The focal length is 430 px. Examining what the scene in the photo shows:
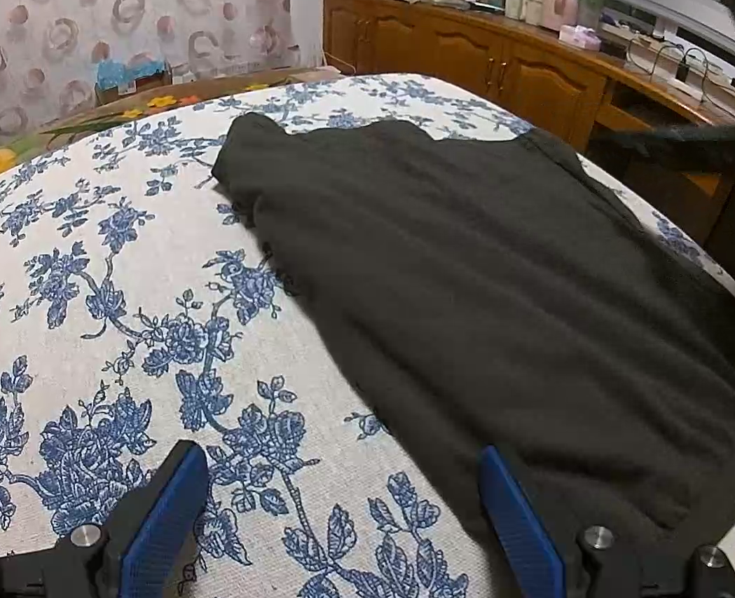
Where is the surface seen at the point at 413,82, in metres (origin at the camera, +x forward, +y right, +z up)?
(0.383, 0.046, 0.211)

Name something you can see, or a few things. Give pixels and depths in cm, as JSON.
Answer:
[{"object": "blue-flowered white sheet", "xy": [73, 360], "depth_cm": 13.3}, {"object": "dark pants", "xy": [492, 304], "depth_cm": 15.9}]

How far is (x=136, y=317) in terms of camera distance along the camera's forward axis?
0.151m

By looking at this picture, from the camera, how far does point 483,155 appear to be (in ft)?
0.853

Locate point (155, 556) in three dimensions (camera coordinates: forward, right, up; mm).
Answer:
(68, -42, -51)

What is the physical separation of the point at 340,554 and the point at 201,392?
67mm

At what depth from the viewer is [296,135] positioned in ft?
0.836

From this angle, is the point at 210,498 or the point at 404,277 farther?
the point at 404,277

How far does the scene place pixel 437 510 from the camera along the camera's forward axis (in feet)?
0.364

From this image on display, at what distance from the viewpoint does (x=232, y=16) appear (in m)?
1.617

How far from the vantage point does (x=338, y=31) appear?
183.8 centimetres

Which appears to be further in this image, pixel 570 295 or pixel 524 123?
pixel 524 123

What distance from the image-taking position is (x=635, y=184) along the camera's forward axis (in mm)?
1135

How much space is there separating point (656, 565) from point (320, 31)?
7.776 ft

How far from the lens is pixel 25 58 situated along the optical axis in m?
1.167

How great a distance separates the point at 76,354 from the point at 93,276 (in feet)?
0.147

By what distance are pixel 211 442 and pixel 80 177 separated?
0.215m

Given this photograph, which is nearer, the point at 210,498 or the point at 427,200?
the point at 210,498
